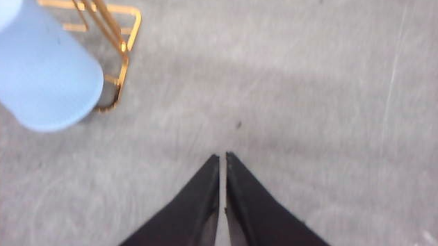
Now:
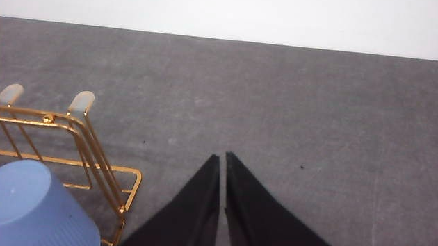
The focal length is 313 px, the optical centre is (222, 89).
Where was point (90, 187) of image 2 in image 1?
[86, 27]
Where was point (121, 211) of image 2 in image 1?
[123, 50]
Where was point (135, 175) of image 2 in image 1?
[134, 16]
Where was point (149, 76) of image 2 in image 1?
out of view
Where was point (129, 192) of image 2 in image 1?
[130, 33]
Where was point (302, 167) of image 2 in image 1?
[321, 1]
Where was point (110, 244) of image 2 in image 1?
[116, 84]
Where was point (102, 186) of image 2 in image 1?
[93, 15]
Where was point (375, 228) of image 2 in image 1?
[397, 59]
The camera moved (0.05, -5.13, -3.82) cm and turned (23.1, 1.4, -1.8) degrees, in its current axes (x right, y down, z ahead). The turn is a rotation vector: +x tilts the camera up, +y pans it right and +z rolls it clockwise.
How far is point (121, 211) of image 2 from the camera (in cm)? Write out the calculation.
Match in image 1: (123, 50)
Lens distortion: small
Without the rotation = (123, 50) rotated by (-23.1, -1.4, 1.8) degrees = (111, 175)
Shift in y = 175 - 211 = -36 px
Pixels from centre = 175 - 89 = 86 px
Depth = (focal length × move down - pixels from centre × move ahead) / shift = (313 × (-5.13) - 86 × (-3.82)) / (-36) = (-1605.69 - (-328.52)) / (-36) = -1277.17 / (-36) = 35.5 cm
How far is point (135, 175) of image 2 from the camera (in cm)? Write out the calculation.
Match in image 1: (134, 16)
Lens distortion: small
Without the rotation = (134, 16) rotated by (-23.1, -1.4, 1.8) degrees = (127, 141)
Shift in y = 141 - 175 = -34 px
Pixels from centre = 141 - 89 = 52 px
Depth = (focal length × move down - pixels from centre × move ahead) / shift = (313 × (-5.13) - 52 × (-3.82)) / (-34) = (-1605.69 - (-198.64)) / (-34) = -1407.05 / (-34) = 41.4 cm
